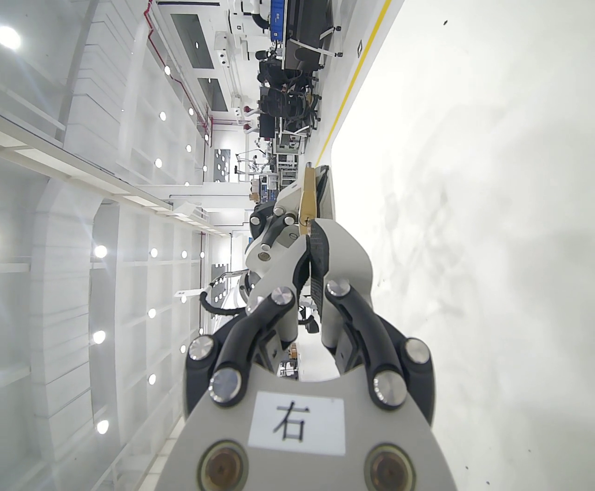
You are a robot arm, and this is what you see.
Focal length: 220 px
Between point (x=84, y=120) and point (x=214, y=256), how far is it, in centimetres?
438 centimetres
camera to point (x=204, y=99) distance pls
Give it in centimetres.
660 centimetres
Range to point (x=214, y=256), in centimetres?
677 centimetres
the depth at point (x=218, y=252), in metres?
6.79 metres
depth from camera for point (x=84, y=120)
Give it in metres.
3.35 metres
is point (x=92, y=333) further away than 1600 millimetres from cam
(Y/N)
Y
